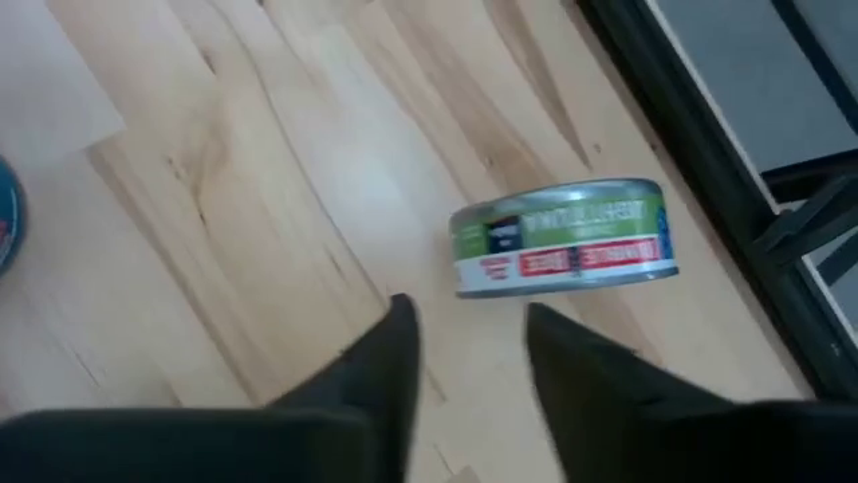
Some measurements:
Operator: Tell me how to nudge the arm so it's aiming right at the round green-labelled can near [577, 235].
Robot: right: 3 centimetres; up: 1 centimetre
Operator: Checking: how far is the round green-labelled can near [577, 235] from my camera right now?
Robot: 13 centimetres
